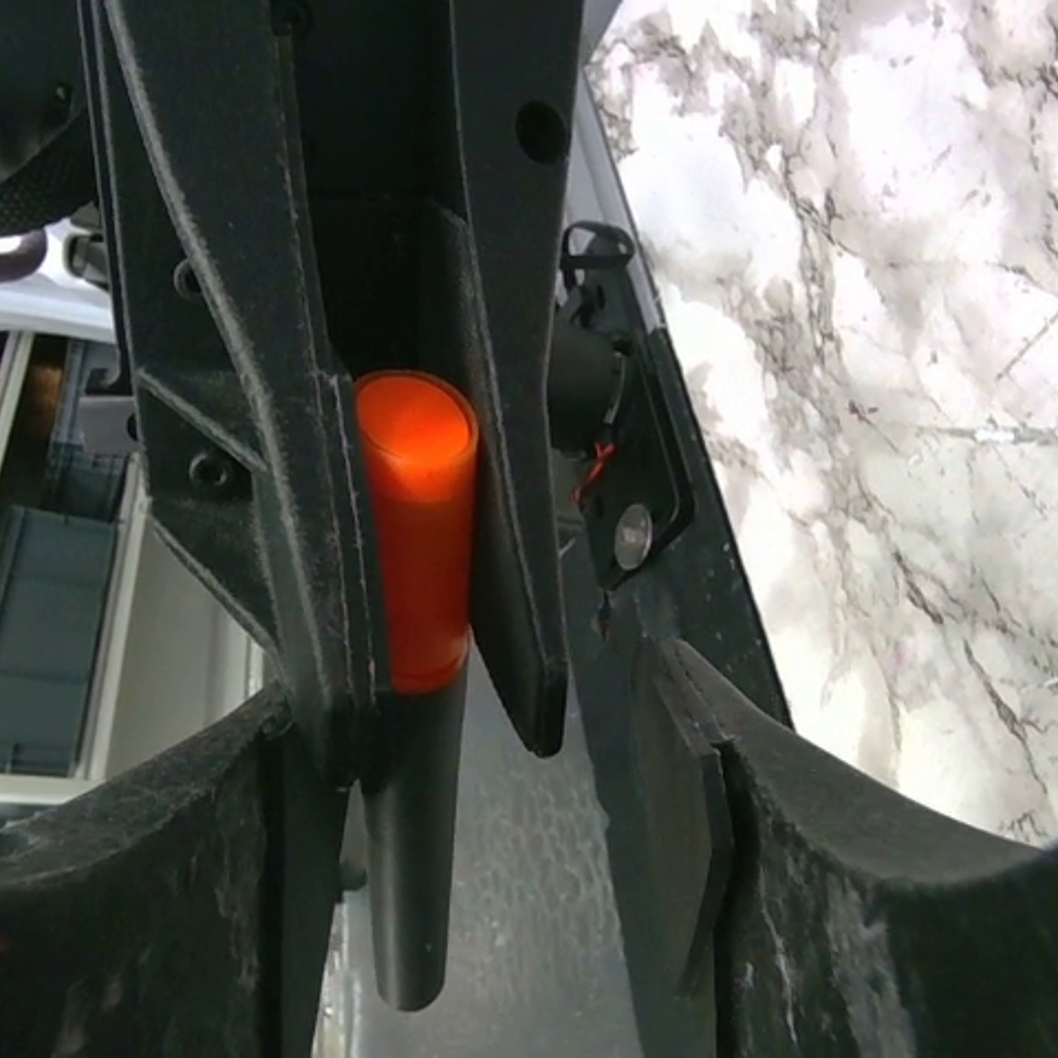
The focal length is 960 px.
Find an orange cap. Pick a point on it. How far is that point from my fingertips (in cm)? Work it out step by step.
Where the fingertips would meet: at (501, 653), depth ≈ 14.9 cm
Orange cap: at (417, 424), depth ≈ 11.1 cm
Ahead = object depth - fingertip depth = 11.1 - 14.9 = -3.8 cm
Right of the fingertips ≈ -0.8 cm
Down from the fingertips ≈ -3.1 cm
Distance = √(ahead² + right² + down²) = √((-3.8)² + (-0.8)² + (-3.1)²) = 5.0 cm
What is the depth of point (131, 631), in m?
2.095
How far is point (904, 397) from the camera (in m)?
0.315
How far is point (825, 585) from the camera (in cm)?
33.5
